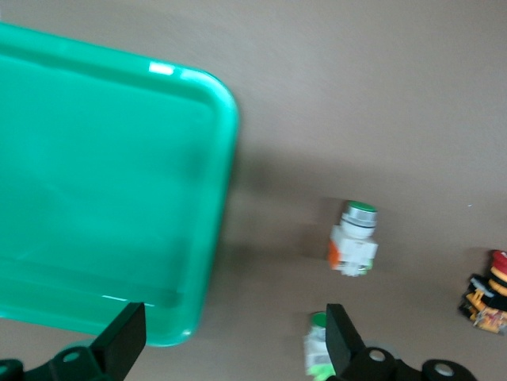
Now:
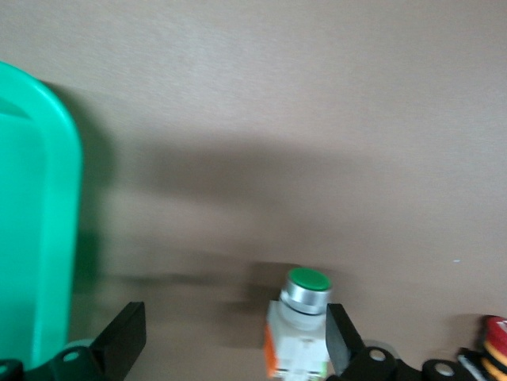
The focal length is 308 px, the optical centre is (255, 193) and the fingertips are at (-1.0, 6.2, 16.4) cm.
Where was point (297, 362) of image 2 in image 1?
[352, 256]
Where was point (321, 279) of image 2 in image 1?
[370, 207]
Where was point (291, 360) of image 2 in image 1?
[349, 255]
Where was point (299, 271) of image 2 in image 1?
[355, 202]
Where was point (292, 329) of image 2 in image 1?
[350, 235]
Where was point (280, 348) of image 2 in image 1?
[341, 246]
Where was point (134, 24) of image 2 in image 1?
[261, 45]
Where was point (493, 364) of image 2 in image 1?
[496, 282]
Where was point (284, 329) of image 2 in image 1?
[345, 236]
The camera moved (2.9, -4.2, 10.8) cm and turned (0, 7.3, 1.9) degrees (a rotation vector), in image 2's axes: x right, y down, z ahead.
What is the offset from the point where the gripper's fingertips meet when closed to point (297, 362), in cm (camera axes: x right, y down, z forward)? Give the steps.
Match in image 1: (352, 256)
Lens distortion: small
With the camera's turn undone = (352, 256) rotated by (0, -7.3, -1.9) degrees = (312, 252)
Disparity in y = 252 - 362 = -110 px
Pixels from centre = 252 - 193 = 59 px
Depth = (focal length * move down - pixels from centre * move ahead) / disparity = (308 * (-4.2) - 59 * 10.8) / (-110) = (-1293.6 - 637.2) / (-110) = -1930.8 / (-110) = 17.6 cm
Right of the camera = (x - centre x) * depth / focal length = (297 - 255) * 17.6 / 308 = 2.4 cm
Down from the camera = (y - centre y) * depth / focal length = (362 - 193) * 17.6 / 308 = 9.7 cm
From the fingertips = (right, down, depth) - fingertips = (2.4, 9.7, 17.6) - (-1.0, 6.2, 16.4) = (3.4, 3.5, 1.2) cm
Is that point where the fingertips would close? no
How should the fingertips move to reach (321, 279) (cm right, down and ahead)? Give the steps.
Match in image 1: (370, 207)
Lens distortion: small
With the camera's turn undone = (370, 207) rotated by (0, -7.3, -1.9) degrees = (327, 203)
Disparity in y = 203 - 279 = -76 px
Pixels from centre = 203 - 193 = 10 px
Depth = (focal length * move down - pixels from centre * move ahead) / disparity = (308 * (-4.2) - 10 * 10.8) / (-76) = (-1293.6 - 108) / (-76) = -1401.6 / (-76) = 18.4 cm
Right of the camera = (x - centre x) * depth / focal length = (321 - 255) * 18.4 / 308 = 3.9 cm
Down from the camera = (y - centre y) * depth / focal length = (279 - 193) * 18.4 / 308 = 5.1 cm
From the fingertips = (right, down, depth) - fingertips = (3.9, 5.1, 18.4) - (-1.0, 6.2, 16.4) = (4.9, -1.1, 2.0) cm
Is that point where the fingertips would close? no
